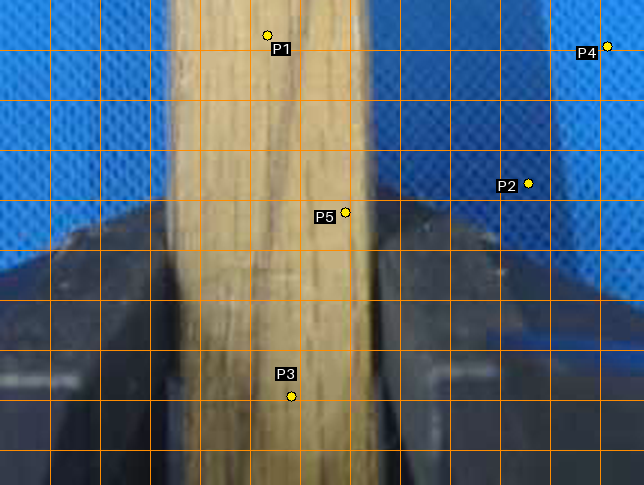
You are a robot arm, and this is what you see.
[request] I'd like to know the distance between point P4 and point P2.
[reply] 1.6 centimeters.
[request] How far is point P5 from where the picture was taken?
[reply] 11.9 centimeters.
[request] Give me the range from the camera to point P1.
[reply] 11.9 centimeters.
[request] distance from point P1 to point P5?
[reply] 1.6 centimeters.
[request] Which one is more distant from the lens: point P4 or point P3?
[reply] Point P4.
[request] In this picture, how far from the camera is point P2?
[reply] 15.1 centimeters.
